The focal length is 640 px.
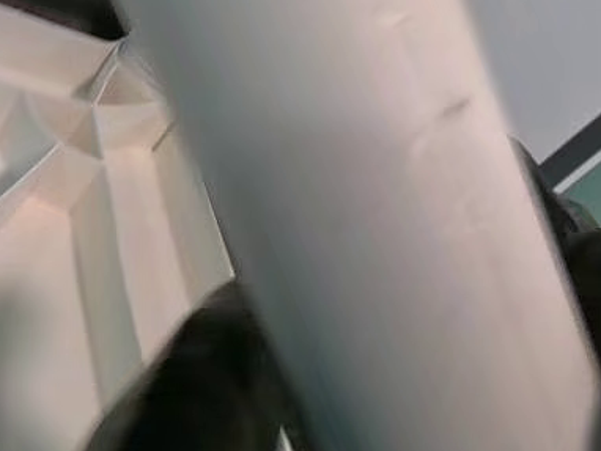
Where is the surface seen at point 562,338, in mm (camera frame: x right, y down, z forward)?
(27, 12, 63)

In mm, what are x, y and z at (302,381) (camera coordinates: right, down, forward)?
(0, 17, 69)

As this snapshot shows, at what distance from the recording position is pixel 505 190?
0.061m

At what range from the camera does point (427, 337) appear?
6.0 centimetres

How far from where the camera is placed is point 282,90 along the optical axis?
0.200 ft

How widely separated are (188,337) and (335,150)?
0.028 metres

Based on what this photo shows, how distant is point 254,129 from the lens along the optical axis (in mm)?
63

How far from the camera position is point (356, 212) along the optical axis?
0.060 metres

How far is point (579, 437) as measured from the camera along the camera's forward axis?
63 mm

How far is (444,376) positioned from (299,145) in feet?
0.086

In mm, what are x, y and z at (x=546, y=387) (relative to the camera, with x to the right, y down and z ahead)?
(25, 16, 62)

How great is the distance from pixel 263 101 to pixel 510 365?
0.115ft

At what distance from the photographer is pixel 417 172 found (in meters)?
0.059

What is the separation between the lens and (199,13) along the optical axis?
6.4cm

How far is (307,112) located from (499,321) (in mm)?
27

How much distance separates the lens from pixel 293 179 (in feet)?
0.204
